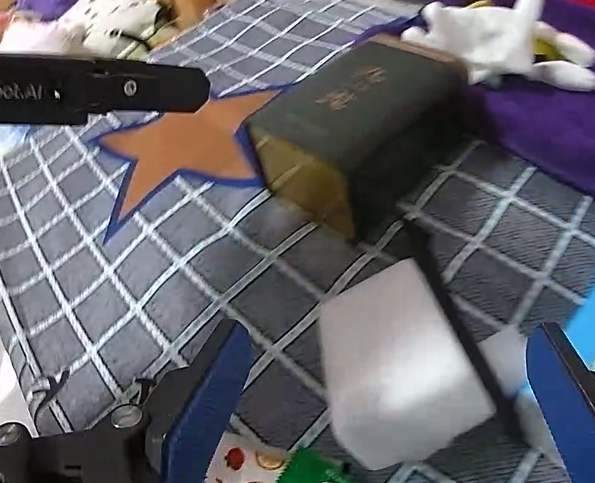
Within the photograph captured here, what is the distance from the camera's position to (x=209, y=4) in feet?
2.966

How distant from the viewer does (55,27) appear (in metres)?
0.880

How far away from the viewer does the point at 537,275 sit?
0.210 m

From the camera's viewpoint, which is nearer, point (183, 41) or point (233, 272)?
point (233, 272)

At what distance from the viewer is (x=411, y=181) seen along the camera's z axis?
0.843 ft

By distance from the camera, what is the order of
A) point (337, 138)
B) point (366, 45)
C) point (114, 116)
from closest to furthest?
point (337, 138)
point (366, 45)
point (114, 116)

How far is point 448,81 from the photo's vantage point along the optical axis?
237 millimetres

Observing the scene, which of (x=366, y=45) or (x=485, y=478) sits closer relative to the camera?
(x=485, y=478)

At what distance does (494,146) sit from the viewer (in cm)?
27.2

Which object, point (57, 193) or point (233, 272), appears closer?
point (233, 272)

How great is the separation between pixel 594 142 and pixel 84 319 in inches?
12.80

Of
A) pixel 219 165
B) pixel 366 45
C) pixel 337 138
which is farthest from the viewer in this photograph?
pixel 219 165

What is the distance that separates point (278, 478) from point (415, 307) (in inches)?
3.58

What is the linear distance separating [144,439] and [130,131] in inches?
13.69

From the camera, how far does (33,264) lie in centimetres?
29.6

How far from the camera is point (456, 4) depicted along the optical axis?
34.8cm

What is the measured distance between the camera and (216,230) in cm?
27.9

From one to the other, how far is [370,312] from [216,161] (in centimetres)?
19.2

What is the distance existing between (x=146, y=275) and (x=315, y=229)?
109mm

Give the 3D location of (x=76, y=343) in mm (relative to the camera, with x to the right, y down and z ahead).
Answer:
(-139, 63, 249)

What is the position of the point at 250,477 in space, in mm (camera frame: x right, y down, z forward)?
(-24, 100, 172)

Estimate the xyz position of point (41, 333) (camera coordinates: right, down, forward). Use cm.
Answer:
(-16.9, 6.1, 25.5)

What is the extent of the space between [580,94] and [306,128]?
226mm
